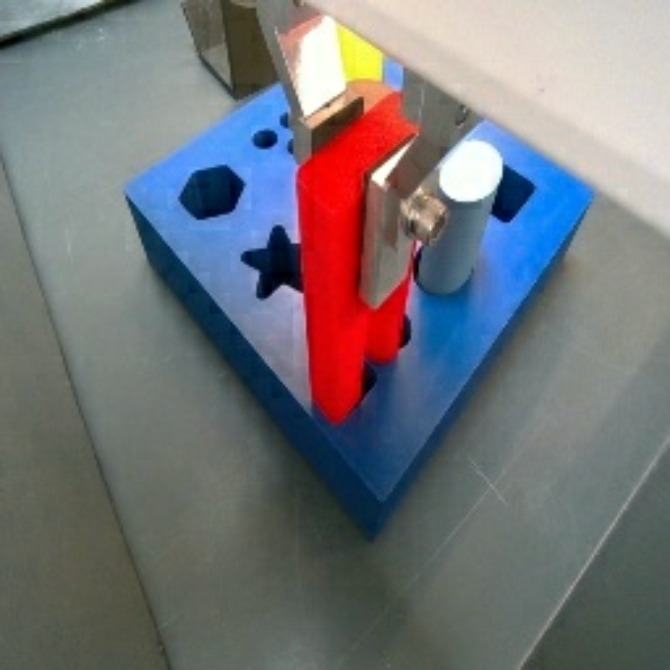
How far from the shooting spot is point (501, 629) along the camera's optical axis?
0.661ft

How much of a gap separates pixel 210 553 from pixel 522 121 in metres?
0.210

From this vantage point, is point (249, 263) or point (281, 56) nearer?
point (281, 56)

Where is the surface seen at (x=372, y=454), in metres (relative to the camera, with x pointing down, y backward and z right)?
(0.040, -0.190, 0.021)

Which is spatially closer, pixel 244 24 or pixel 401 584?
pixel 401 584

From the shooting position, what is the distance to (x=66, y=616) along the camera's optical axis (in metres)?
0.174

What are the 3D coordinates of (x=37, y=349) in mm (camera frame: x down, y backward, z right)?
(5, -253, -180)

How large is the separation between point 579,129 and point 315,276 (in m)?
0.085

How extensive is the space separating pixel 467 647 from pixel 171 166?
0.928 ft

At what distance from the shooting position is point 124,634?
185 mm

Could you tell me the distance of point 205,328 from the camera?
0.277m

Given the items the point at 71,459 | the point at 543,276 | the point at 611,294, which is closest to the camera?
the point at 71,459

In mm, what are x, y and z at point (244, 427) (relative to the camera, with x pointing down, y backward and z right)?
(41, -250, -50)

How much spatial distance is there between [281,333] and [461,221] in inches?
4.00

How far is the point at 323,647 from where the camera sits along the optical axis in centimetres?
19.7

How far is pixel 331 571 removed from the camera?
213 mm

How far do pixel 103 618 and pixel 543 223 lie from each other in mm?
294

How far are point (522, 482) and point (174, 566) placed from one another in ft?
0.644

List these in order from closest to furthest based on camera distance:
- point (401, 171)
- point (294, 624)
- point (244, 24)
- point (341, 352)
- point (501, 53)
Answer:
1. point (501, 53)
2. point (401, 171)
3. point (341, 352)
4. point (294, 624)
5. point (244, 24)

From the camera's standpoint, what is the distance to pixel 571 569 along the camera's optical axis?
214 millimetres

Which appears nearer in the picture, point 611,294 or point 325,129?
point 325,129

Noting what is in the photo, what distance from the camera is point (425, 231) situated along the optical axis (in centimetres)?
10.6

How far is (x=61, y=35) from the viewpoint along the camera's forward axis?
1.549 ft
